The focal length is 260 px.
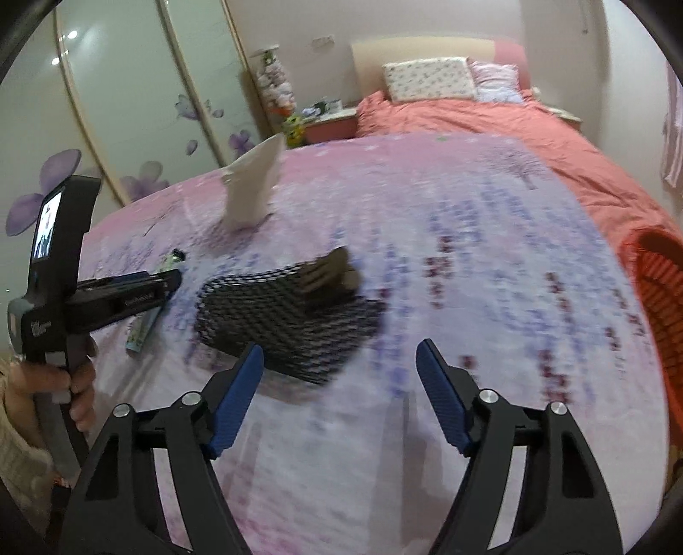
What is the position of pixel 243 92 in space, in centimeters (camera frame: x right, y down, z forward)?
(-78.4, -147.0, 160.5)

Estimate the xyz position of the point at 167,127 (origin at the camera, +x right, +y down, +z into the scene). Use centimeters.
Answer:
(-90.7, -77.3, 97.1)

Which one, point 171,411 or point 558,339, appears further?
point 558,339

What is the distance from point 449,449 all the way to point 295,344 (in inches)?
3.96

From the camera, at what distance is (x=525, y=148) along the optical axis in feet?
0.955

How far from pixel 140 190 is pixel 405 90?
1741mm

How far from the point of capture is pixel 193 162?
1208 mm

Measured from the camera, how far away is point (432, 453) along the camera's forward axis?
0.326ft

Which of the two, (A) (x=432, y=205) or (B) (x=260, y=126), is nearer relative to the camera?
(A) (x=432, y=205)

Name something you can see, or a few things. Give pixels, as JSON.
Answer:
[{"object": "orange basket", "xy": [657, 299]}]

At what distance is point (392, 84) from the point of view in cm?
147.2

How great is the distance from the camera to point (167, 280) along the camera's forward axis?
19.1cm

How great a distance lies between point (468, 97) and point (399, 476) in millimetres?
2103

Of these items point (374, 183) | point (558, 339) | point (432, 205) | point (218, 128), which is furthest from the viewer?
point (218, 128)

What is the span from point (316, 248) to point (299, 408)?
12.9 centimetres

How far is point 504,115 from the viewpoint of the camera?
117.1cm

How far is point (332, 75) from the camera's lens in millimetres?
1659

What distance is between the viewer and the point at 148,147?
0.874 m
